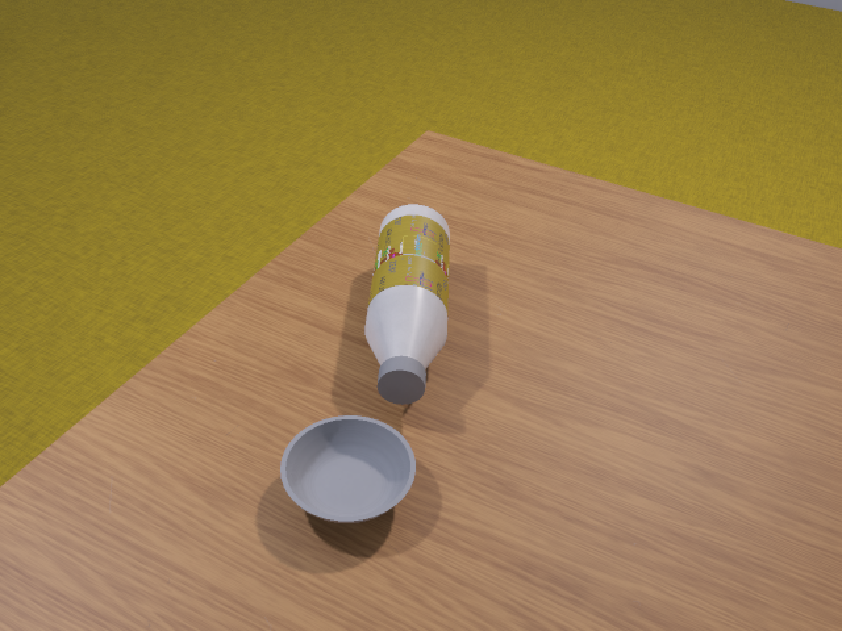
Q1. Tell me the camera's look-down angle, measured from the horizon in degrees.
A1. 39

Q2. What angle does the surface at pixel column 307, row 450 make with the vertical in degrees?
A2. 37

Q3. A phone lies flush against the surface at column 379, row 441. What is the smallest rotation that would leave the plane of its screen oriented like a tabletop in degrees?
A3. 54

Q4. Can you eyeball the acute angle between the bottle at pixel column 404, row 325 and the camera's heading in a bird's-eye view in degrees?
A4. 0

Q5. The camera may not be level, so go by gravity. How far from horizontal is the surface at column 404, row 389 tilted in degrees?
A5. 90

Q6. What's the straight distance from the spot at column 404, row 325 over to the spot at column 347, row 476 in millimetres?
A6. 103

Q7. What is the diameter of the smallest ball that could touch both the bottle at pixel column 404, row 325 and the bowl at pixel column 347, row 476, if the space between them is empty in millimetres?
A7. 21

